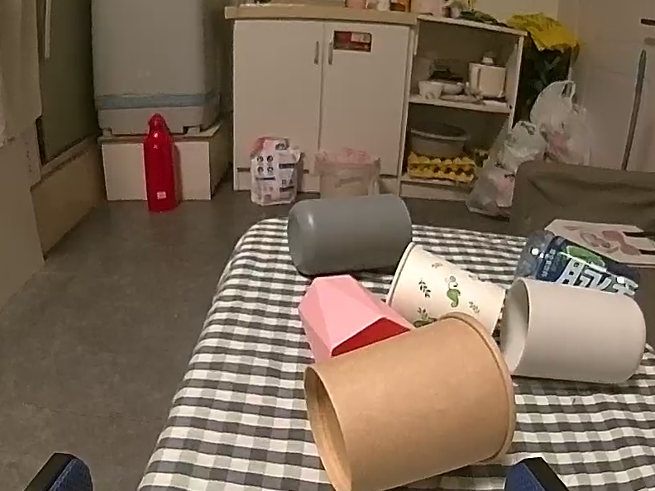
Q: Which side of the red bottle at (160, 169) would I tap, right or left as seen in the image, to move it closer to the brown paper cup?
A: left
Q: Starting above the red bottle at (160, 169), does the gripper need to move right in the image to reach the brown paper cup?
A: yes
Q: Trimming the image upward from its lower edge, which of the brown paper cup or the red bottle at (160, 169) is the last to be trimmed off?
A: the red bottle
